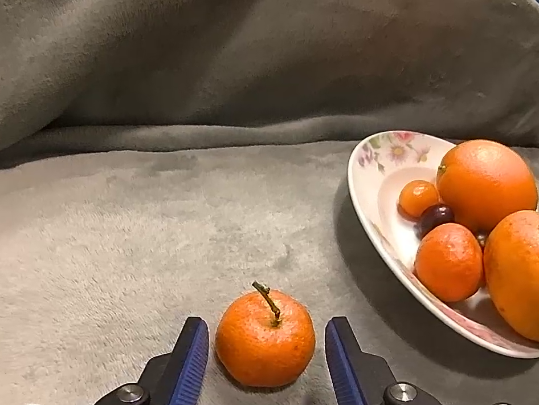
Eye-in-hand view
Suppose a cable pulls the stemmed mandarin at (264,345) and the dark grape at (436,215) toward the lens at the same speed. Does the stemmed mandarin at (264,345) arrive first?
yes
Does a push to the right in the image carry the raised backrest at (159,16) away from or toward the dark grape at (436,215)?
toward
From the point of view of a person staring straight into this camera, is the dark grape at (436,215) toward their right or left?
left
